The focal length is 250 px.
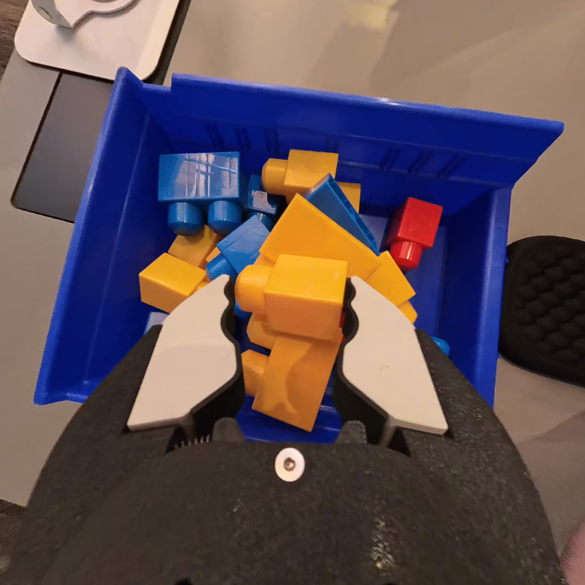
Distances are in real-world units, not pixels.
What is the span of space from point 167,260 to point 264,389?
12.6 centimetres

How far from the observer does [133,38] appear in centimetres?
27.1

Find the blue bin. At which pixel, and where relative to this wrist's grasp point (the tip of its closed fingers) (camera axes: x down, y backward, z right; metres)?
[104,285], offset (0.003, -0.023, -0.128)

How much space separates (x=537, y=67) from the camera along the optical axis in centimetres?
26.0

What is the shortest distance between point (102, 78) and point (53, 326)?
29.6 centimetres

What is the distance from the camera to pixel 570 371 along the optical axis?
214mm

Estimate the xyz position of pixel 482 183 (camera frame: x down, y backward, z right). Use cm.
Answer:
(-8.8, -19.7, 15.2)

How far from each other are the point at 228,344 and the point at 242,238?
4.57 inches

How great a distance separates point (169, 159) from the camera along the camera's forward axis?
0.190 meters

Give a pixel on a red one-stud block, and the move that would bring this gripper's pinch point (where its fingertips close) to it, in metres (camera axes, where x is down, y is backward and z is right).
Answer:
(414, 228), offset (-0.048, -0.068, 0.106)

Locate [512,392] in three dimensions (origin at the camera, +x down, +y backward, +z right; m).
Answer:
(0.093, -0.229, 0.205)

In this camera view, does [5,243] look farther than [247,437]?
Yes

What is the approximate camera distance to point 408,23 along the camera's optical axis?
269 millimetres

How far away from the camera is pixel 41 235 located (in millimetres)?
256

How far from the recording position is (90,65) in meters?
0.269

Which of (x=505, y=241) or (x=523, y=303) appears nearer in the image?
(x=505, y=241)

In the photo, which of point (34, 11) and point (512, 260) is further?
point (34, 11)

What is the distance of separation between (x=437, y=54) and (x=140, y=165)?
1.065 ft

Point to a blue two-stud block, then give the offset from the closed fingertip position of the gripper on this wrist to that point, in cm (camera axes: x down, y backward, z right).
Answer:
(199, 186), offset (-7.3, -4.3, -7.0)

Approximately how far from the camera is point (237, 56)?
0.886 feet
